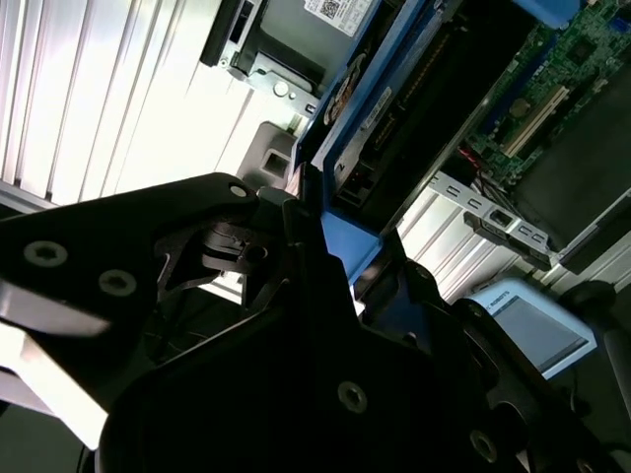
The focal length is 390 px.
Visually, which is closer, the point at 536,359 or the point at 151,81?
the point at 151,81

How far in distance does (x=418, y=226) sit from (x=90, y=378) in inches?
19.36

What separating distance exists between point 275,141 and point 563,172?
0.305 meters

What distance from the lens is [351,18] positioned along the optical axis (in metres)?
0.256

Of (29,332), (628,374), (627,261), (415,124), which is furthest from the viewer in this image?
(627,261)

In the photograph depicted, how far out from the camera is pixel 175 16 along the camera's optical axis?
392 millimetres

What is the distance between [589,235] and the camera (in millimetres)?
327

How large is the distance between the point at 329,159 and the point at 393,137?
0.038 metres

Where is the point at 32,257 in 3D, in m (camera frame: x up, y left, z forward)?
(-0.004, 0.048, 0.065)

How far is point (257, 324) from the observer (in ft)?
0.262

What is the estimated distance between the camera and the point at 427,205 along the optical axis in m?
0.504

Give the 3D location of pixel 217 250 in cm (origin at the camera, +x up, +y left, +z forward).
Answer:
(-0.4, 2.6, 10.6)

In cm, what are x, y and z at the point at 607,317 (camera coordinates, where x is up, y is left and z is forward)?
(-11.7, -41.3, 54.3)

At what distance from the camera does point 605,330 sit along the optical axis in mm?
532

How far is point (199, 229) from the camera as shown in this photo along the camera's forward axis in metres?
0.095

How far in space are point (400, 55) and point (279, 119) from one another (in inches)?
13.09

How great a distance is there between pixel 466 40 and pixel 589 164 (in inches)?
13.23

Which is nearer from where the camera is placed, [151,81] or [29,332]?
[29,332]

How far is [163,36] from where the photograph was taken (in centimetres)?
40.3

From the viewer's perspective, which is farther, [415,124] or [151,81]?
[151,81]

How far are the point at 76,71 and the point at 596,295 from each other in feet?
2.414

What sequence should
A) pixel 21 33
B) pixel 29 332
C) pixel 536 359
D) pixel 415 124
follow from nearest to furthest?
1. pixel 29 332
2. pixel 415 124
3. pixel 21 33
4. pixel 536 359

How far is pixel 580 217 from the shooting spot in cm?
34.0
